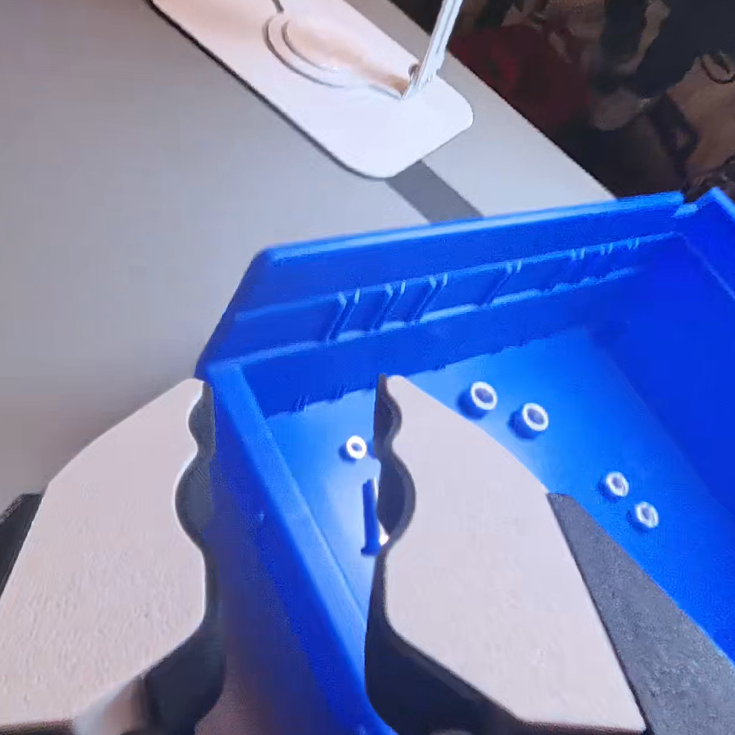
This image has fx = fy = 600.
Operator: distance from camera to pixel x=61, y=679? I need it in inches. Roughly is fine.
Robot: Approximately 2 in
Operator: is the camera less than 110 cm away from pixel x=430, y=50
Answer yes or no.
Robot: Yes
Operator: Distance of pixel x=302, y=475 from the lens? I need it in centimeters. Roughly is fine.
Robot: Approximately 27 cm
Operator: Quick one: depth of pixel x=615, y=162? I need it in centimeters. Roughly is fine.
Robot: Approximately 224 cm
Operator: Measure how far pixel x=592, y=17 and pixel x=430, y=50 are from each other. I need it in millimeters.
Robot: Approximately 2814 mm
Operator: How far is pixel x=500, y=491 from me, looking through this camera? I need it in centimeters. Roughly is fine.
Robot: Approximately 10 cm
